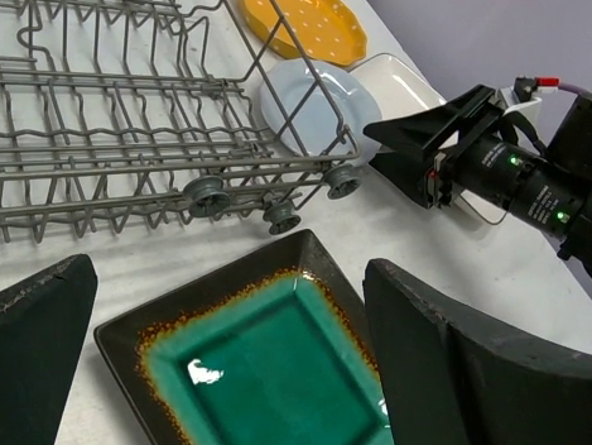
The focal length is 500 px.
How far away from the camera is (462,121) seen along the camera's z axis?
48.3 cm

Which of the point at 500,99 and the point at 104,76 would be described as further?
the point at 500,99

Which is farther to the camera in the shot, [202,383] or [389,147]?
[389,147]

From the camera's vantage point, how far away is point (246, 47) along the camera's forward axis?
58.3 cm

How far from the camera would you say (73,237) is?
1.147 feet

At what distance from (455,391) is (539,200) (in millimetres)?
404

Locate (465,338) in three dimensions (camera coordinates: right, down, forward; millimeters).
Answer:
(29, 20, 88)

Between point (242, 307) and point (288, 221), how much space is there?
0.087 metres

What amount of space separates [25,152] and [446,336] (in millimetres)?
361

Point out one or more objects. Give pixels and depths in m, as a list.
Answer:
- dark green-centred square plate (273, 392): 0.355 m

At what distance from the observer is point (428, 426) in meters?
0.101

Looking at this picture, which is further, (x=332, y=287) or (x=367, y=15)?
(x=367, y=15)

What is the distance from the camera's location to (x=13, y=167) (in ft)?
1.143

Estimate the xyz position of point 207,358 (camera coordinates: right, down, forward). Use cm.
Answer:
(-6.1, 9.4, 34.1)

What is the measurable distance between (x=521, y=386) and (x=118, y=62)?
1.568 ft

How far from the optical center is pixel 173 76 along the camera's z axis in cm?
48.5

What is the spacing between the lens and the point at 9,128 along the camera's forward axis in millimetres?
365

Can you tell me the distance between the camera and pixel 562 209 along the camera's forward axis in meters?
0.437
